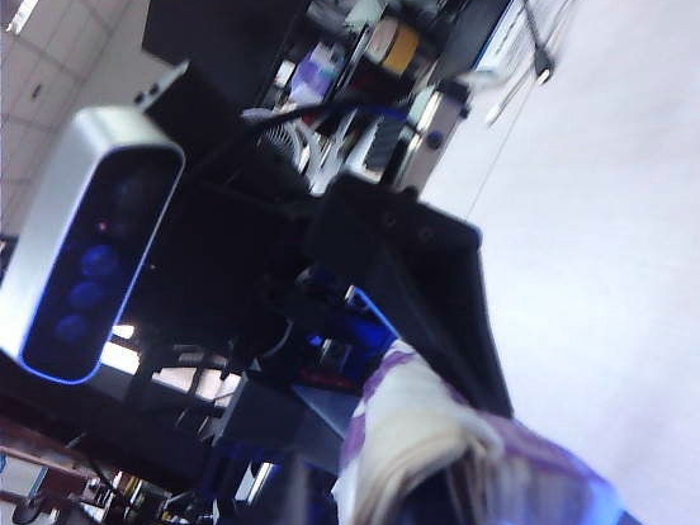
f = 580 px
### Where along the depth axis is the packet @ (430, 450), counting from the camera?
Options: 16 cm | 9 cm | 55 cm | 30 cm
9 cm

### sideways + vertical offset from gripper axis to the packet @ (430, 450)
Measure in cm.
1 cm to the right, 1 cm up

